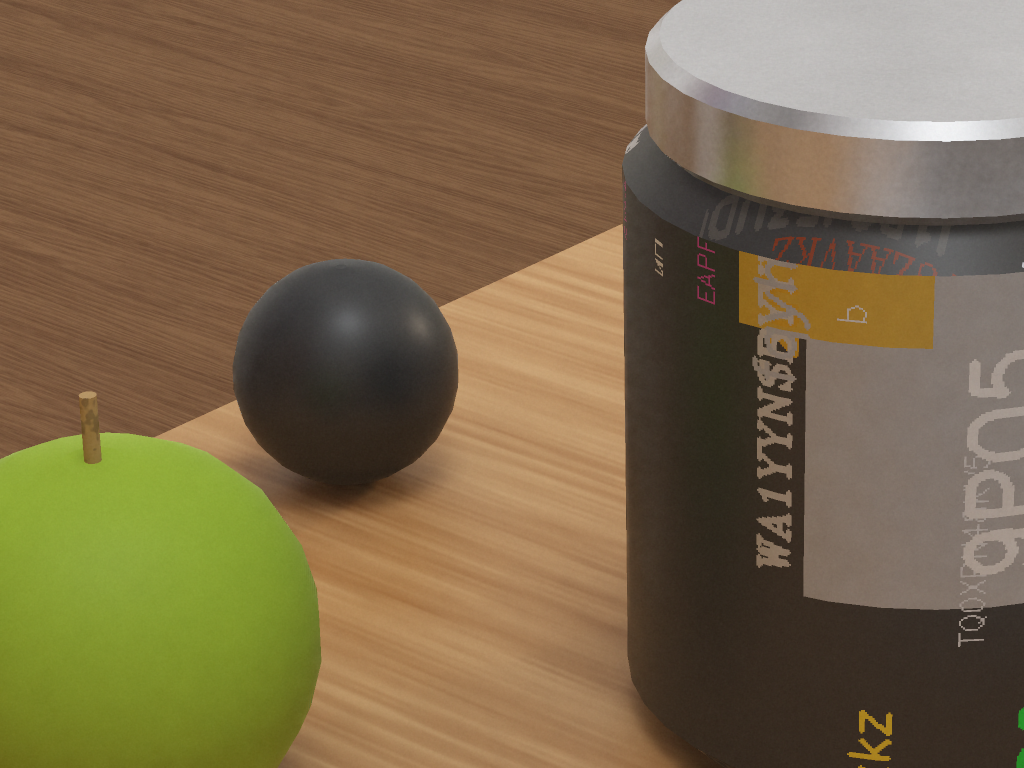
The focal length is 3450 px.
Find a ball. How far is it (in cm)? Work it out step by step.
Pixel: (345, 371)
Endpoints: (345, 259), (345, 484)
Apparent size = 484 − 259 = 225 px
Real size ≈ 3.9 cm
Distance from the camera = focal length × real size / apparent size = 3450 × 3.9 / 225 = 59.8 cm
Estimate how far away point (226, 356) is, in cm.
279.1
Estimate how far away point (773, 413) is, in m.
0.479
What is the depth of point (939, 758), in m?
0.494
